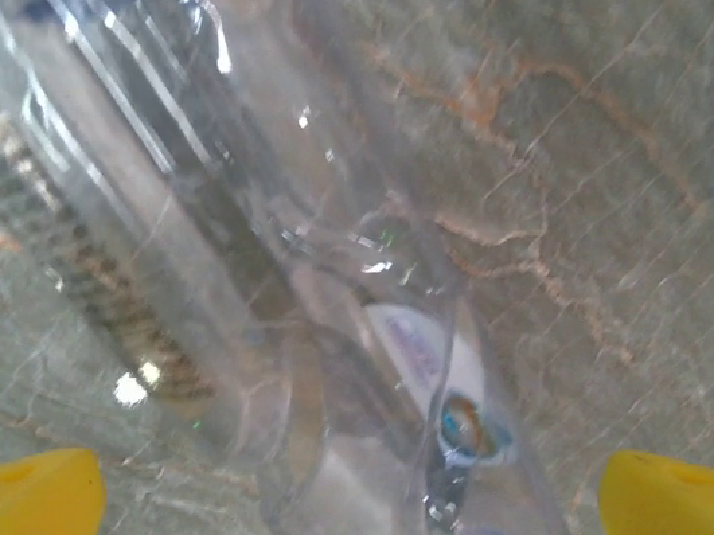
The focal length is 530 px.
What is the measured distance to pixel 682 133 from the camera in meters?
0.125

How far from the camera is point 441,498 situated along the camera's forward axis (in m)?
0.158

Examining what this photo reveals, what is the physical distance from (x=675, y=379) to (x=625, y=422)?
19 mm

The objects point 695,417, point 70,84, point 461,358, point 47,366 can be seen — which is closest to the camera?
point 70,84

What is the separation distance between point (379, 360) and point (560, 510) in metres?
0.091

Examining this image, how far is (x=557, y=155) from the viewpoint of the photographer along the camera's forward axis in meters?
0.121

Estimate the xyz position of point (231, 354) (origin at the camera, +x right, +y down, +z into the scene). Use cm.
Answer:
(-3.0, 2.1, 12.5)

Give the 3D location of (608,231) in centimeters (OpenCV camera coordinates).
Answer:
(6.3, -0.9, 13.2)

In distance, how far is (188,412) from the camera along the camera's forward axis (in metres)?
0.129

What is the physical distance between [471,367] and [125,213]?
93 millimetres

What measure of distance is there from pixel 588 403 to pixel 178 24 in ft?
0.472

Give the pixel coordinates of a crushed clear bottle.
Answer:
[316, 362]

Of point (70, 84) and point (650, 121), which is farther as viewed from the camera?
point (650, 121)

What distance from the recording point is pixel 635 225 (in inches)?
5.21

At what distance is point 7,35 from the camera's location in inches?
3.58

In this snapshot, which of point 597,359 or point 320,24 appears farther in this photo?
point 597,359

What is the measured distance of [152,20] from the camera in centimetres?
9.5

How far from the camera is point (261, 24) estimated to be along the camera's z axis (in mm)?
98
